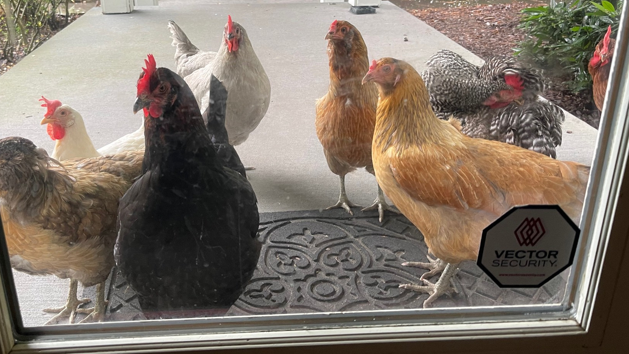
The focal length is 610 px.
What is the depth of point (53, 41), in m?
0.881
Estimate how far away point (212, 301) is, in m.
0.884
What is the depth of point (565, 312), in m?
0.780
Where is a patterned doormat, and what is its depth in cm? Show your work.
Position in the image: (345, 271)
Edge pixels: (114, 271), (564, 271)
Size in pixels = 564 - 114 = 450 px
Real size: about 71.0 cm
Distance = focal length * real size / size in pixels = 610 * 71.0 / 450 = 96.2 cm
